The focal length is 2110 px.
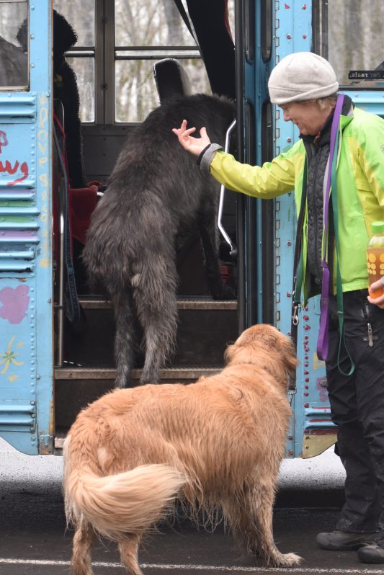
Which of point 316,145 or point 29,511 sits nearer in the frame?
point 316,145

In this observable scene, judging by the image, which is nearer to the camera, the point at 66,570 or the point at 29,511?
the point at 66,570

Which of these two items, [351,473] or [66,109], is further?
[66,109]

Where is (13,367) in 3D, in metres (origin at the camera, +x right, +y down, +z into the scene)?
(-0.81, 0.37, 9.60)

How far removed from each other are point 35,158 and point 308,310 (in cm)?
143

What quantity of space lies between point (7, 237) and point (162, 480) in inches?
85.4

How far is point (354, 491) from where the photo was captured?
946 cm

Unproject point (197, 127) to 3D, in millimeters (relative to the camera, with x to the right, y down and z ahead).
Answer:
(28, -881, 11583)

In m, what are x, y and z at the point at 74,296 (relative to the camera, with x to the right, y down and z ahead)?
(-0.60, 0.05, 10.75)

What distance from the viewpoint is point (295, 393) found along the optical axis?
9733 millimetres

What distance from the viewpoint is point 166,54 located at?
46.6 feet

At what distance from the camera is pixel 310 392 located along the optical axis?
9748 millimetres

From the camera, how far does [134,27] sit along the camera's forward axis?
47.5 ft

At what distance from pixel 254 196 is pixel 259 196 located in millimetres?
24

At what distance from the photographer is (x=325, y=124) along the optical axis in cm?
901

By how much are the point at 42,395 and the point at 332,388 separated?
1.33 metres

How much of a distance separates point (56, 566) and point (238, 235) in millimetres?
1981

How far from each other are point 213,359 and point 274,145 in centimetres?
145

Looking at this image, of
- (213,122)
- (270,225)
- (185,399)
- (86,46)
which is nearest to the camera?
(185,399)

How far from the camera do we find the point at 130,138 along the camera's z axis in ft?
36.4

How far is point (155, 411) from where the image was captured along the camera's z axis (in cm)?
814

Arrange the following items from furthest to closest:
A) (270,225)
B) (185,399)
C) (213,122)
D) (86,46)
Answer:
(86,46)
(213,122)
(270,225)
(185,399)

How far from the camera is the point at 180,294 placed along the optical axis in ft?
41.2
